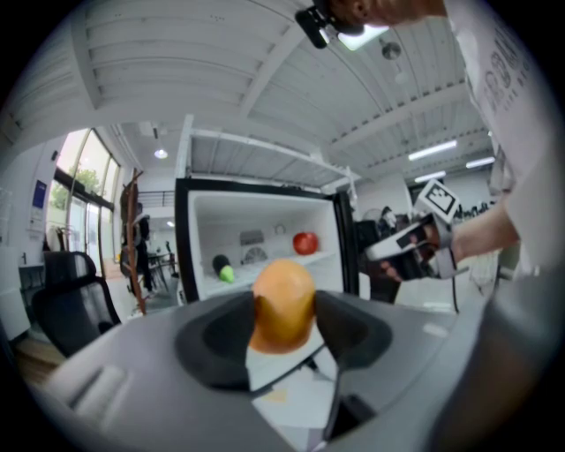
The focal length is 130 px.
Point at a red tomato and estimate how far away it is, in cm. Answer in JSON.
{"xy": [306, 243], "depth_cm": 37.2}
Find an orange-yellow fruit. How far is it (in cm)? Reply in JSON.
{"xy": [282, 305], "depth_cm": 9.0}
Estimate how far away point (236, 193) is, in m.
0.22
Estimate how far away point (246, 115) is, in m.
1.33
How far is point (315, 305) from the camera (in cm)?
9.6
